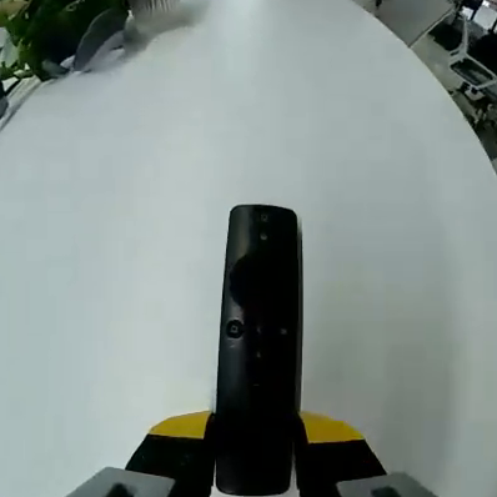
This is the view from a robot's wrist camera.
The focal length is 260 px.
check: width of the black remote control < 5 centimeters?
a) Yes
b) No
a) Yes
At what distance from the camera does the black remote control appear?
a) 5.1 centimeters
b) 10.8 centimeters
b) 10.8 centimeters
